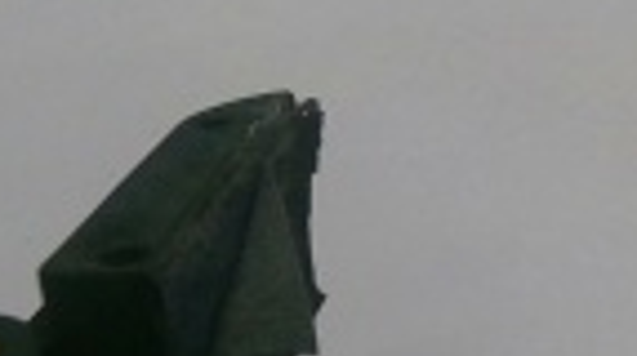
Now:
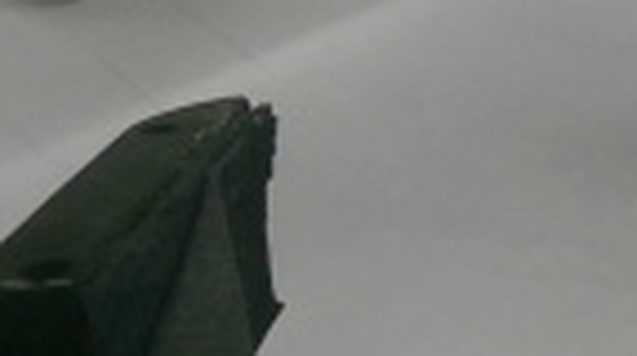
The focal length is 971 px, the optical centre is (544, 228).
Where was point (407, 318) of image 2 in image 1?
out of view
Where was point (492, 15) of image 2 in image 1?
out of view
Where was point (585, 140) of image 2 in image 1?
out of view
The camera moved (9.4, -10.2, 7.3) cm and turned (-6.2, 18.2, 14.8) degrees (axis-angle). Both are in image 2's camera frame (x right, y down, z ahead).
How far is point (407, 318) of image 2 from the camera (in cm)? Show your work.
In image 1: out of view, so can't triangulate
Depth ~ 21.7 cm
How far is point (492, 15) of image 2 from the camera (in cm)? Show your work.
In image 1: out of view, so can't triangulate
Depth ~ 30.1 cm
